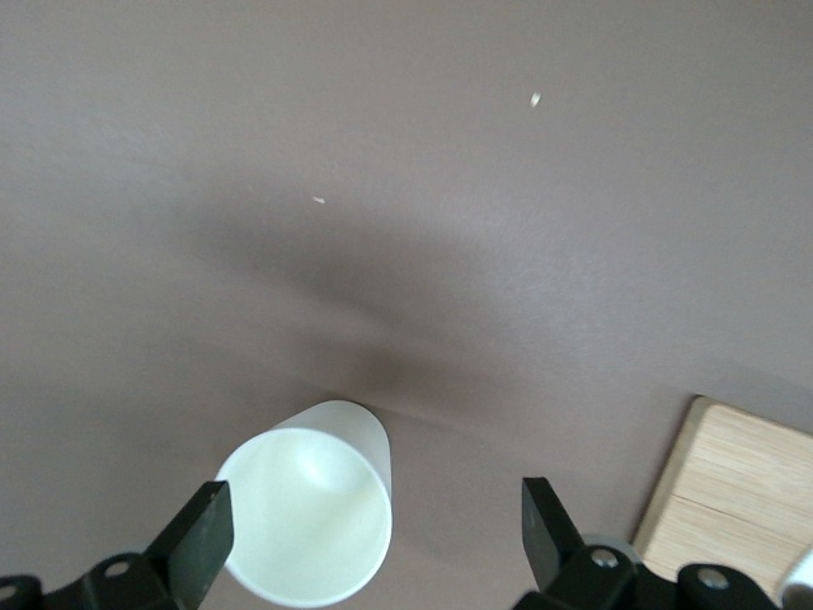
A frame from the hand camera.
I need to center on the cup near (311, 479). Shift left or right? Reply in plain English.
In the photo, the cup near (311, 479) is found to the left of the gripper.
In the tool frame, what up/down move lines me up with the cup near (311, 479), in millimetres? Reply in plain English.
For the arm to point straight at the cup near (311, 479), its up/down shift in the gripper's frame is 50 millimetres down.
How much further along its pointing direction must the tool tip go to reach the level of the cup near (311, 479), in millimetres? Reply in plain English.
The forward distance from the fingertips along the approach axis to the cup near (311, 479) is 107 millimetres.
